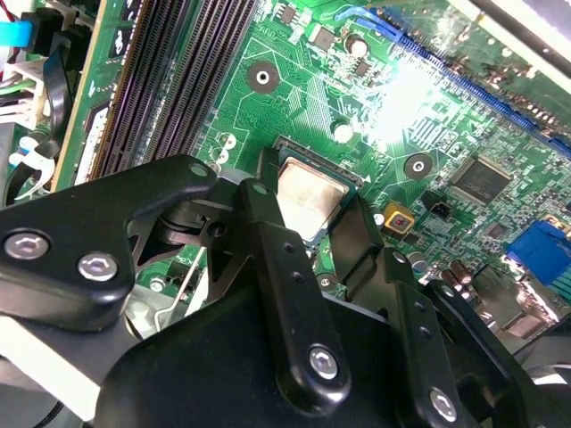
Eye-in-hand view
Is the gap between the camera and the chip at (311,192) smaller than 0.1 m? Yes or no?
No.

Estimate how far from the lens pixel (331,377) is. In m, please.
0.062 m.

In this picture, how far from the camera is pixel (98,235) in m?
0.070 m.

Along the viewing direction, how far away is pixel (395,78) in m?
0.133 m.

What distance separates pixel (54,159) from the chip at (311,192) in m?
0.102 m.

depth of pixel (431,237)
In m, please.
0.171 m.

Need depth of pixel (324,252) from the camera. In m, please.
0.176 m.

